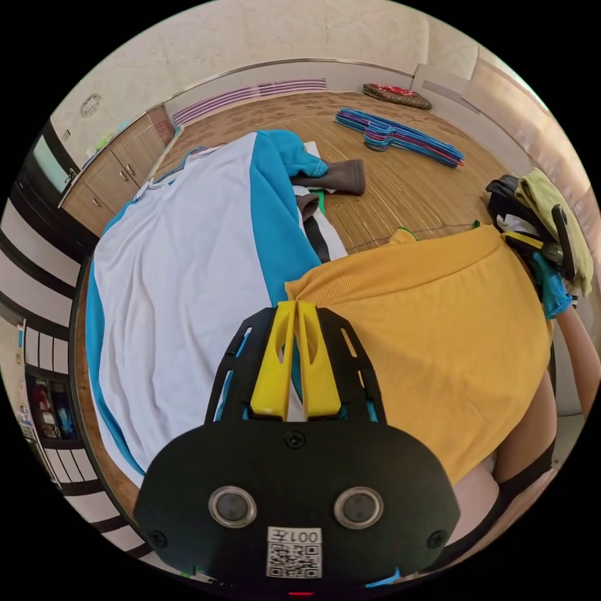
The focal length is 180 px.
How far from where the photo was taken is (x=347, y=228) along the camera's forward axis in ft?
0.834

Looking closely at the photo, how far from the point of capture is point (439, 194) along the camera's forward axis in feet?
0.925

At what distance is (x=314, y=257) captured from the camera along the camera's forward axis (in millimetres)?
179

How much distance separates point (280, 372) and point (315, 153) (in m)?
0.453

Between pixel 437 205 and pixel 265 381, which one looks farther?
pixel 437 205

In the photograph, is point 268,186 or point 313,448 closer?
point 313,448

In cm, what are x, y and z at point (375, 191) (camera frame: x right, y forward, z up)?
(14.2, 28.3, 21.8)

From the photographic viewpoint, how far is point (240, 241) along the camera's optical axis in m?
0.187

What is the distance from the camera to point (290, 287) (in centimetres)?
17.4

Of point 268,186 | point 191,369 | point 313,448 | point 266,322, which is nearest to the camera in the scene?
point 313,448

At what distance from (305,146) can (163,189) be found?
358 millimetres

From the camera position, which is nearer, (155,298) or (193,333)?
(193,333)

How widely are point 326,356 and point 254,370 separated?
3.5 cm

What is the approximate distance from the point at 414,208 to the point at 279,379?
0.365 metres

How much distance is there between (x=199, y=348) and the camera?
16.6 cm

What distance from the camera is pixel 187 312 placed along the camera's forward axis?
0.177m

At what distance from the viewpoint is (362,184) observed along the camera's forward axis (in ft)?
0.861

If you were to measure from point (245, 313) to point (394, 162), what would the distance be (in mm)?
500

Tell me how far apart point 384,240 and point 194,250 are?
0.901 feet

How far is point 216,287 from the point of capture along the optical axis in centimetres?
18.0

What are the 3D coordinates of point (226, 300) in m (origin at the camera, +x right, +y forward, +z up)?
(-0.082, 0.178, 0.003)

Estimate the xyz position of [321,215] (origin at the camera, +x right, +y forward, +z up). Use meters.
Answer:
(0.028, 0.237, 0.129)

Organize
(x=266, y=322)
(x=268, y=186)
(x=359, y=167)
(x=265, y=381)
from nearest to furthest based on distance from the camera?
(x=265, y=381) < (x=266, y=322) < (x=268, y=186) < (x=359, y=167)
